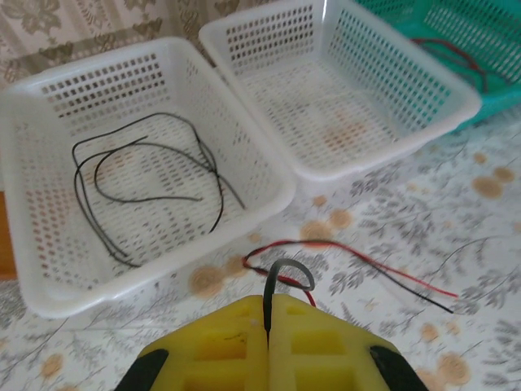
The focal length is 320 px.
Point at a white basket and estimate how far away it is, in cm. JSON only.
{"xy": [49, 303], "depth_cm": 25.6}
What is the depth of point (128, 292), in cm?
26.3
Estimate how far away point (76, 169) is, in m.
0.459
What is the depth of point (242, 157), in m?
0.398
